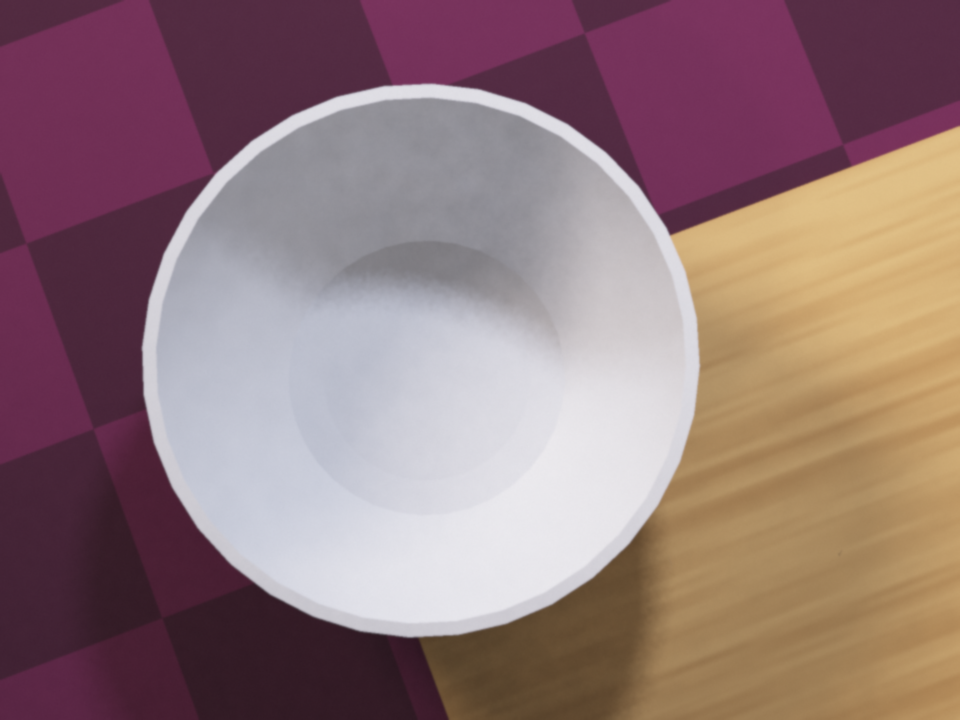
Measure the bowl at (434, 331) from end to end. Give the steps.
Physical size ~ 12.3 cm
Edge pixels: (297, 607), (544, 113)
Apparent size = sqrt((544 - 297)**2 + (607 - 113)**2) = 552 px
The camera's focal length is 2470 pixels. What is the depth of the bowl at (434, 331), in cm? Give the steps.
Depth = focal length * physical size / apparent size = 2470 * 12.3 / 552 = 55.0 cm
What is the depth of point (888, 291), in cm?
59.3
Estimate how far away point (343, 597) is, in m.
0.55
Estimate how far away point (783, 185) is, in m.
0.60
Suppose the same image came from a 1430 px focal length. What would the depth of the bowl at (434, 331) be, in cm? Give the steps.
Depth = focal length * physical size / apparent size = 1430 * 12.3 / 552 = 31.9 cm
